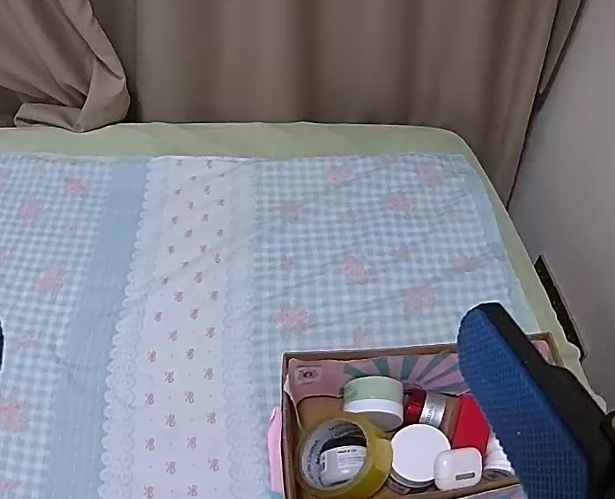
**Tell me the distance from the viewpoint to the spot at 257,189. Reply in plain English.**
Maybe 33.9 in.

**Check whether the distance from the camera to the cardboard box seen at 402,434 exceeds 30 in. Answer yes or no.**
No.

**Depth comparison between the green-lidded jar seen at 373,396 and the spot at 204,223: which is farther? Reply in plain English.**
The spot at 204,223 is farther.

